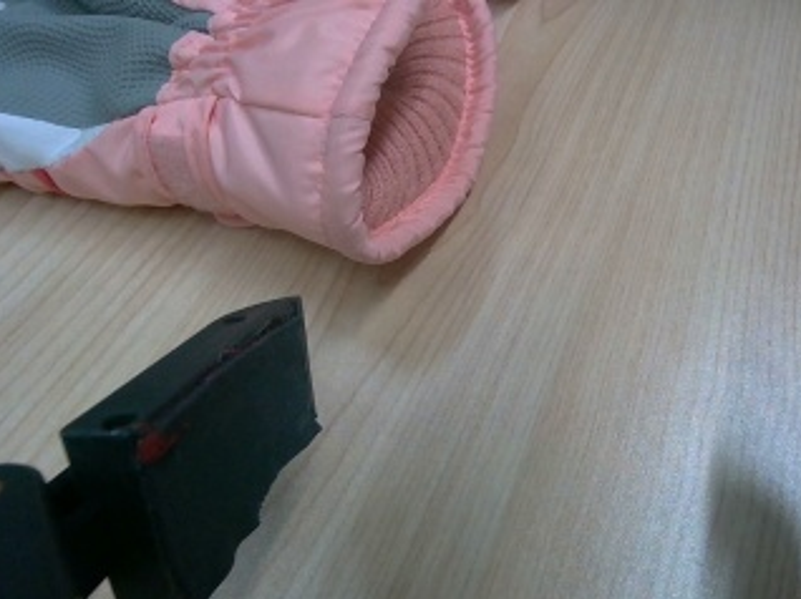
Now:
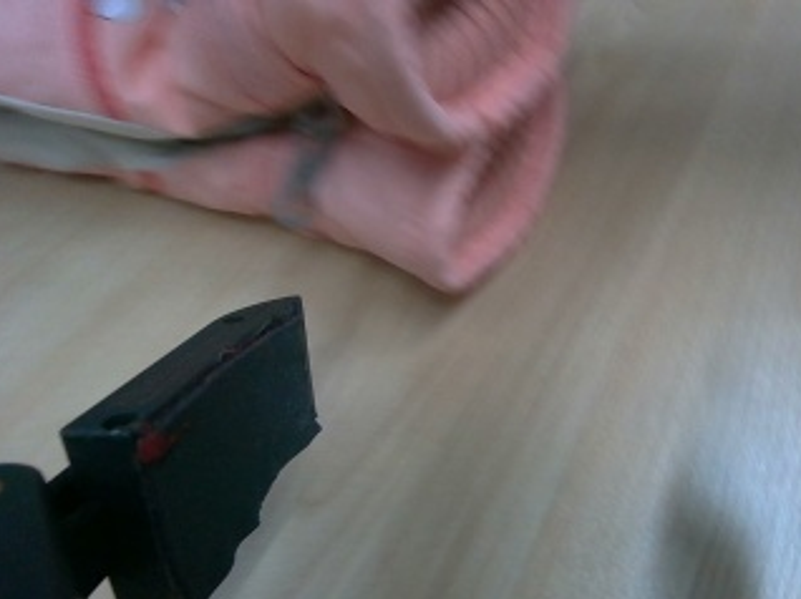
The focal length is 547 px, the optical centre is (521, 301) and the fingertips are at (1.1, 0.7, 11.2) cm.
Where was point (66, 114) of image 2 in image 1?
out of view
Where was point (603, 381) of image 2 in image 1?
[562, 352]
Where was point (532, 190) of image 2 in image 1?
[469, 157]
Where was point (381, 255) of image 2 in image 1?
[300, 233]
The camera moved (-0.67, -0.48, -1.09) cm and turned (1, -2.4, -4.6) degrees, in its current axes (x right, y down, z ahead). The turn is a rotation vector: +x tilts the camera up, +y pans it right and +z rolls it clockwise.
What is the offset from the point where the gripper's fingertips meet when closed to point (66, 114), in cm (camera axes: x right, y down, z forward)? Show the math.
Same point in image 1: out of view, so can't triangulate
Depth by eye ≈ 14.6 cm
Right of the camera ≈ -12.3 cm
Down from the camera ≈ -5.0 cm
Offset = (right, down, depth) - fingertips = (-12.3, -5.0, 14.6) - (1.1, 0.7, 11.2) = (-13.4, -5.7, 3.4) cm
Between the fingers? no
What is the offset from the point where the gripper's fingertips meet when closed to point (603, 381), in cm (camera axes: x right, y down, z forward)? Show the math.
Same point in image 1: (562, 352)
Lens distortion: small
Corrected for the turn = (562, 352) rotated by (-1, 2.4, 4.6) degrees = (581, 366)
Parallax in x = 581 - 603 = -22 px
Pixels from centre = 581 - 521 = 60 px
Depth = (focal length * move right - pixels from centre * move ahead) / parallax = (547 * (-0.67) - 60 * (-1.09)) / (-22) = (-366.49 - (-65.4)) / (-22) = -301.09 / (-22) = 13.7 cm
Right of the camera = (x - centre x) * depth / focal length = (603 - 521) * 13.7 / 547 = 2.1 cm
Down from the camera = (y - centre y) * depth / focal length = (381 - 301) * 13.7 / 547 = 2.0 cm
Offset = (right, down, depth) - fingertips = (2.1, 2.0, 13.7) - (1.1, 0.7, 11.2) = (1.0, 1.3, 2.5) cm
Between the fingers? no
